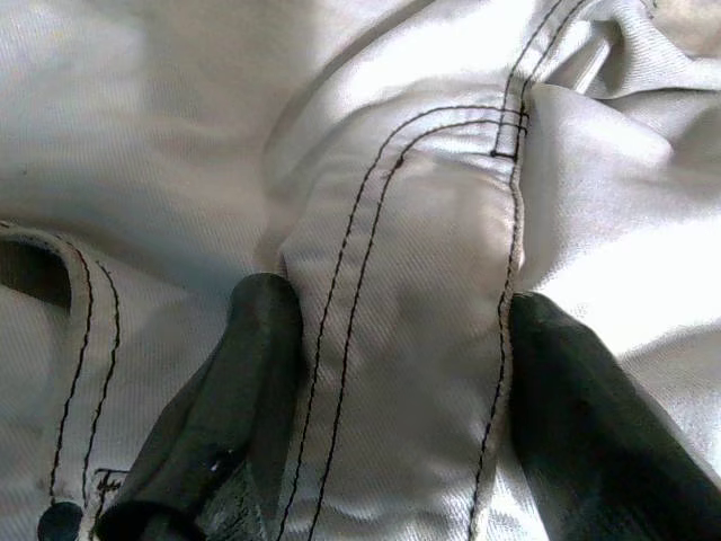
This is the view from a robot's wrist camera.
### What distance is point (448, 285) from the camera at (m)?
approximately 0.083m

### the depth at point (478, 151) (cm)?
approximately 10.3cm

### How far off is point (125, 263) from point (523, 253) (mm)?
approximately 83mm

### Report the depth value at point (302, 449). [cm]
approximately 7.9cm

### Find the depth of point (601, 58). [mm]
approximately 113mm

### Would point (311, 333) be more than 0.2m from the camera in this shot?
no

